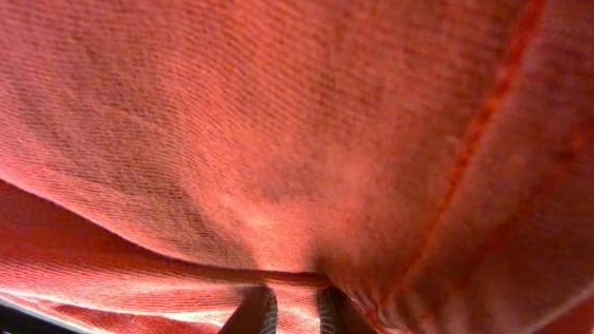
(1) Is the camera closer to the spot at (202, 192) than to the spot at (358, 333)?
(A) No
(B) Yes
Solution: (A)
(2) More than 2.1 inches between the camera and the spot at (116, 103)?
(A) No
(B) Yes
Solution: (B)
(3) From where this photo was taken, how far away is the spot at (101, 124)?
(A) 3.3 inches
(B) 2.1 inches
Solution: (A)
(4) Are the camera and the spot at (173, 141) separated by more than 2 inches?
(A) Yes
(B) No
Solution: (A)
